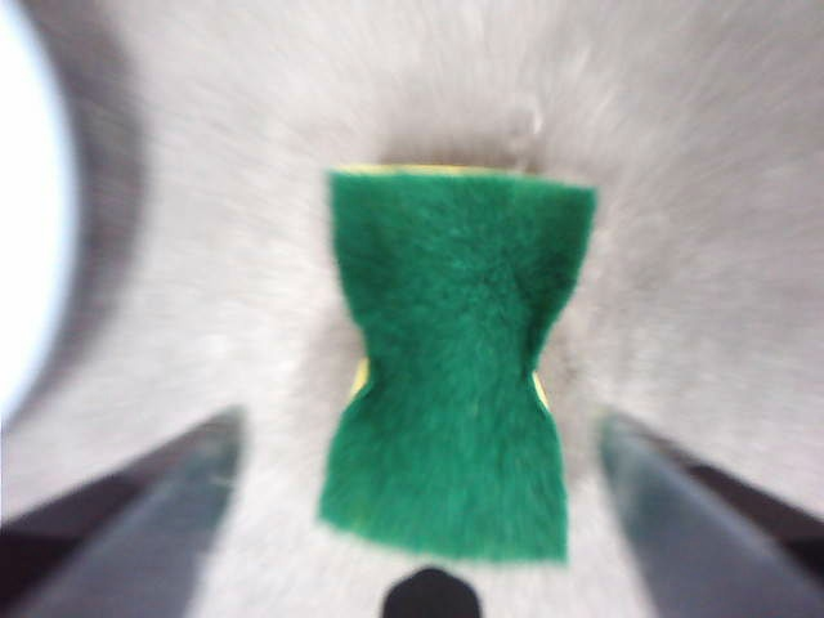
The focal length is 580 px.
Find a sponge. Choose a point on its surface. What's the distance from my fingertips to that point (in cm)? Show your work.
Where the fingertips would meet: at (421, 419), depth ≈ 13.4 cm
Sponge: at (458, 258), depth ≈ 14.6 cm
Ahead = object depth − fingertip depth = 14.6 − 13.4 = 1.2 cm
Right of the fingertips ≈ 0.9 cm
Down from the fingertips ≈ -3.8 cm
Distance = √(ahead² + right² + down²) = √(1.2² + 0.9² + (-3.8)²) = 4.1 cm
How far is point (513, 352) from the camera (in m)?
0.150
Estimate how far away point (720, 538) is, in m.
0.081
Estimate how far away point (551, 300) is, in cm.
15.1
